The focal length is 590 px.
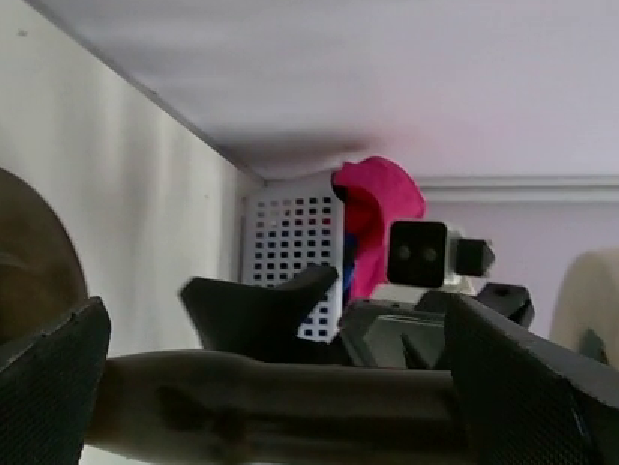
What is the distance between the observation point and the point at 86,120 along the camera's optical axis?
0.289 m

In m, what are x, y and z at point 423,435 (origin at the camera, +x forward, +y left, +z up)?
(0.151, -0.029, -0.052)

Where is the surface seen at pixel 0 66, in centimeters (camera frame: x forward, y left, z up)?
(22.4, 12.1, 6.5)

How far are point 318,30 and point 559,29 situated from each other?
122 mm

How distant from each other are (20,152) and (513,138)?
43.5 centimetres

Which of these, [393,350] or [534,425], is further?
[393,350]

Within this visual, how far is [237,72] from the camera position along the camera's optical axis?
1.175 ft

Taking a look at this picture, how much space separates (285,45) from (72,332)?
23.8cm

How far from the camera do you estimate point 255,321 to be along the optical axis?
0.990ft

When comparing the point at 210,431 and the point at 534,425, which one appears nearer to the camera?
the point at 534,425

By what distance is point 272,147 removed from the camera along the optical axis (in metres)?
0.557

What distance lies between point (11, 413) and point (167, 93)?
1.068 ft

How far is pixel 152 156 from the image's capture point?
1.219 ft

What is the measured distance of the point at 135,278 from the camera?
0.348m

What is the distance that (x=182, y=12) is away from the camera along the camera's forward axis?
27.8cm

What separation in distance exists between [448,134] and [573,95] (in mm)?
129

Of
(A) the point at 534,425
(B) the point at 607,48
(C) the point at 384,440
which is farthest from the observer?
(B) the point at 607,48

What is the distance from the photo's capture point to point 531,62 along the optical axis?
13.71 inches

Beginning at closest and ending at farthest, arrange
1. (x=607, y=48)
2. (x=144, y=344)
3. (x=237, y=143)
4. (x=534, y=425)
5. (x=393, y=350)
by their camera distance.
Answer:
(x=534, y=425) → (x=393, y=350) → (x=607, y=48) → (x=144, y=344) → (x=237, y=143)

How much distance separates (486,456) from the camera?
11.9 centimetres

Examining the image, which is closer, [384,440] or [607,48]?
[384,440]

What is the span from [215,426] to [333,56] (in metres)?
0.240

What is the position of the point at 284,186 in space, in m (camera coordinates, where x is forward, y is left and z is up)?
(0.581, 0.026, 0.045)
